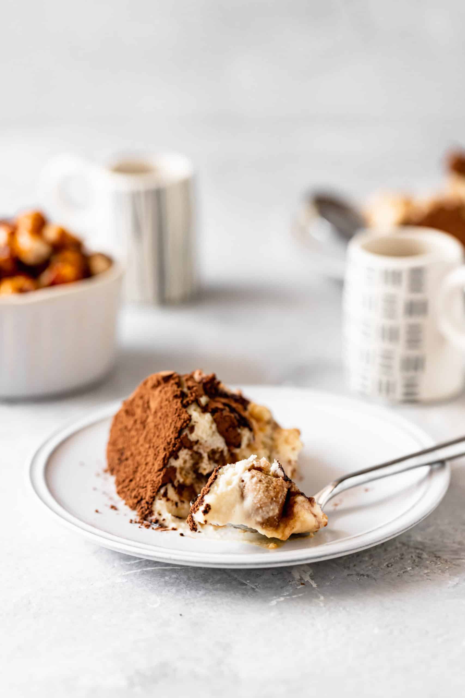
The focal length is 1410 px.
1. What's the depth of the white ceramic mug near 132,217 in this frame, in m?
0.803 m or so.
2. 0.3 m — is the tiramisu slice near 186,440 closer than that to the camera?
nope
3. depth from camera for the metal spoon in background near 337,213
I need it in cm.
86.5 cm from the camera.
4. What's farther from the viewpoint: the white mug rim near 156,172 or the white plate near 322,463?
The white mug rim is deeper.
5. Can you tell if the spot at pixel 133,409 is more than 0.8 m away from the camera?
nope
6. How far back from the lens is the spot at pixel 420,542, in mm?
584 mm, roughly.
